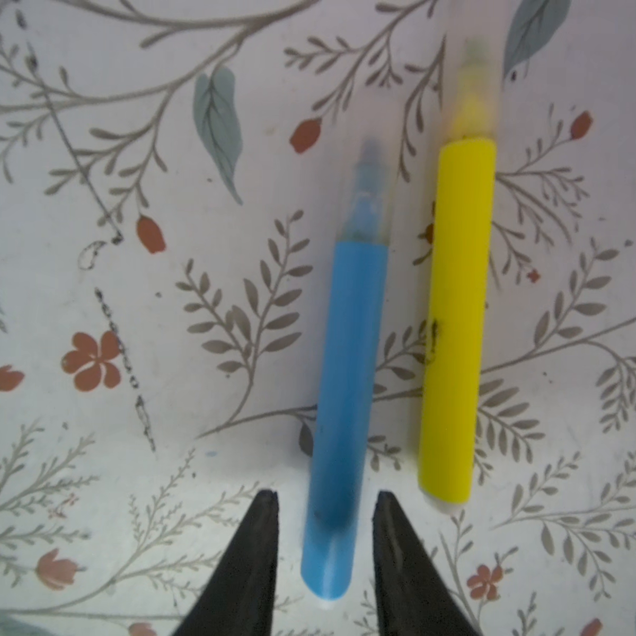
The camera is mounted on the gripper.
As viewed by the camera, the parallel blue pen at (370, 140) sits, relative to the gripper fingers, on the right.
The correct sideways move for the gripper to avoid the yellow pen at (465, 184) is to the left.
